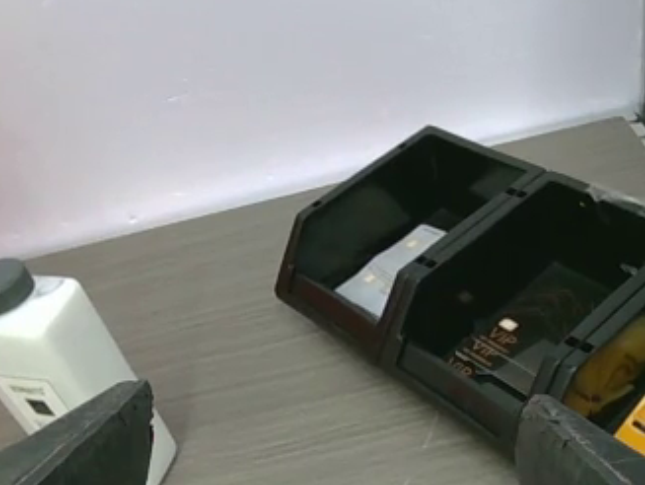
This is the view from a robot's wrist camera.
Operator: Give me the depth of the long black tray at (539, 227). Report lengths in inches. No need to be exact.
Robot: The camera is 22 in from the long black tray at (539, 227).
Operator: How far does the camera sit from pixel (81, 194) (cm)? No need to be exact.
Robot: About 79 cm from the camera.
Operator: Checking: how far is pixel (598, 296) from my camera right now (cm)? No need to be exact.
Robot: Approximately 54 cm.
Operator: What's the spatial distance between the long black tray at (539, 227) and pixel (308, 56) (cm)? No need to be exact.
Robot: 29 cm
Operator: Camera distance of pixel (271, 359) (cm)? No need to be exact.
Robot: I'd estimate 58 cm.
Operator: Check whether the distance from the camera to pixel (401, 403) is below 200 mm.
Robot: no
